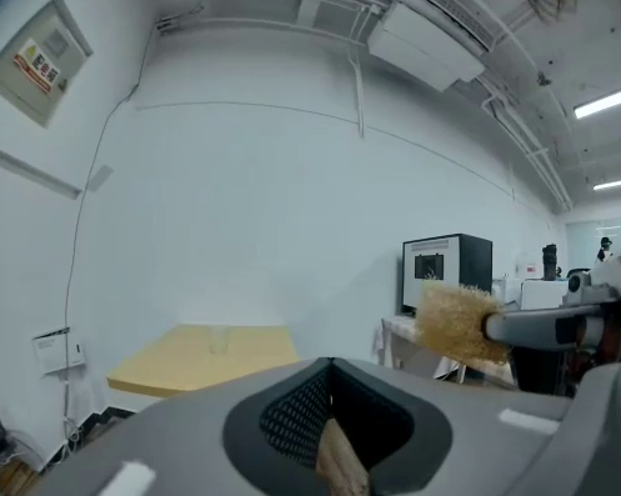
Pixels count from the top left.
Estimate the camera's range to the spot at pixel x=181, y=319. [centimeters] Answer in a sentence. The depth of the spot at pixel x=181, y=319 is 88.7 cm.
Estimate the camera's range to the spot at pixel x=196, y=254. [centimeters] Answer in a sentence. The depth of the spot at pixel x=196, y=254 is 95.1 cm.
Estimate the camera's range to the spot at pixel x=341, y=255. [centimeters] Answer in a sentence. The depth of the spot at pixel x=341, y=255 is 111.6 cm.
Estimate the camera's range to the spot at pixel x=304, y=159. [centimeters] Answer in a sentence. The depth of the spot at pixel x=304, y=159 is 113.8 cm.
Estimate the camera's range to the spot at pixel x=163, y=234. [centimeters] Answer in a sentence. The depth of the spot at pixel x=163, y=234 is 92.0 cm.
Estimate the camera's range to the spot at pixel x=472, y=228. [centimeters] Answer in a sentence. The depth of the spot at pixel x=472, y=228 is 142.4 cm.
